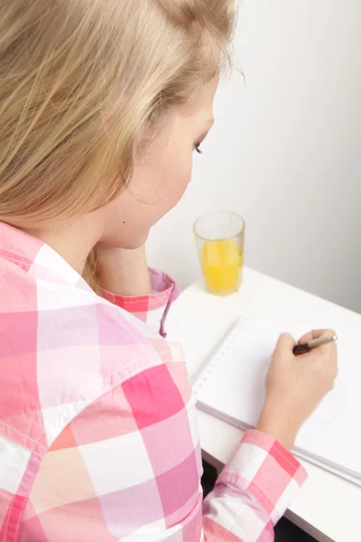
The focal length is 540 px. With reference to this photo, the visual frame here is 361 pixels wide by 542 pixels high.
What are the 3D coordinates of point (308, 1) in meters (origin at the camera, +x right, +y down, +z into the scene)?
(0.25, -0.54, 1.08)

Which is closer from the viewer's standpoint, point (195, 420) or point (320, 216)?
point (195, 420)

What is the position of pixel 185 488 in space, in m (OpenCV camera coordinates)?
(0.00, 0.19, 0.48)

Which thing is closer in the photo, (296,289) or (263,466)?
(263,466)

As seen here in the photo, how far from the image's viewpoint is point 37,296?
1.44 feet

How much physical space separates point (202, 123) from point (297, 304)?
17.7 inches

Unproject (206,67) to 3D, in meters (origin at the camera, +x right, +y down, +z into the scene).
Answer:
(0.02, -0.19, 0.50)

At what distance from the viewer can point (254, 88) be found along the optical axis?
3.52ft

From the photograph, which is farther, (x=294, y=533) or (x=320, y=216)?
(x=320, y=216)

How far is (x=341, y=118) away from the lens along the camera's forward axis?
1344 millimetres

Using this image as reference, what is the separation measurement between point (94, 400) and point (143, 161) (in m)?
0.23

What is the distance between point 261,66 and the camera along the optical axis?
1060 millimetres

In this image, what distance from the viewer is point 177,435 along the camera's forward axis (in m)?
0.46

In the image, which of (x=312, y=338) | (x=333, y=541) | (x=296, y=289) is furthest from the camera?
(x=296, y=289)

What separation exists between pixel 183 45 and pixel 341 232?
1.18 meters

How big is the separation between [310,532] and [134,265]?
1.48 feet

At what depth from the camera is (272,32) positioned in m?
1.03

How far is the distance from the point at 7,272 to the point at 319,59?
38.7 inches

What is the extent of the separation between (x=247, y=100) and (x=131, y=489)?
830 millimetres

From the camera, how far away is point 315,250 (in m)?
1.48

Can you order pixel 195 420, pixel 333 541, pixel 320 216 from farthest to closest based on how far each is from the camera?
pixel 320 216 → pixel 333 541 → pixel 195 420

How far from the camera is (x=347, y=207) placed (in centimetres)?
151

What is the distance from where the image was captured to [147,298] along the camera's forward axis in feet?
2.83
